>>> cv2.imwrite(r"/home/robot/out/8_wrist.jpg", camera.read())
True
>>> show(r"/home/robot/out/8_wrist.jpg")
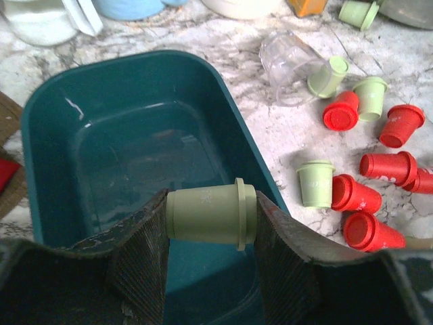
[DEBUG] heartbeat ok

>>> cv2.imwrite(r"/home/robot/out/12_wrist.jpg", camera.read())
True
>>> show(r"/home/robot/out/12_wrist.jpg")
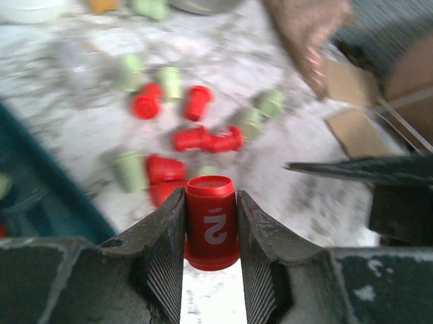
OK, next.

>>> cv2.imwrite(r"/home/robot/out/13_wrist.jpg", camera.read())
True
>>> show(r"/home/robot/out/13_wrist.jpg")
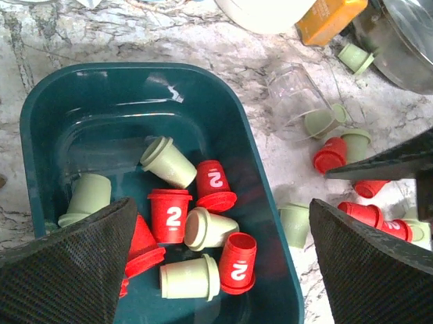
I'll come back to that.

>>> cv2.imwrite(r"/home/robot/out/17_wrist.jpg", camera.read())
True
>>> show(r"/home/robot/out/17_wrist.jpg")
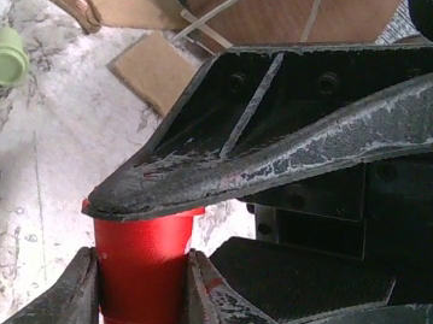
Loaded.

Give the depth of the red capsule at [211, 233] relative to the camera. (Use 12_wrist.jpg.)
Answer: Approximately 125 millimetres
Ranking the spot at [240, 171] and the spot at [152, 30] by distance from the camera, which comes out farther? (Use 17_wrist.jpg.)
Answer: The spot at [152, 30]
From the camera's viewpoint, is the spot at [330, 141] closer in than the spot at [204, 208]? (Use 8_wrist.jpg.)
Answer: No
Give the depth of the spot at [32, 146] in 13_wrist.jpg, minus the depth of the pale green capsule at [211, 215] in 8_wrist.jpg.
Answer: 59 millimetres
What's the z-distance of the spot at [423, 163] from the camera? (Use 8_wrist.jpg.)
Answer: Approximately 297 millimetres
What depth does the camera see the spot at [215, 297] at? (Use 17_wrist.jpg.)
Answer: Approximately 100 millimetres
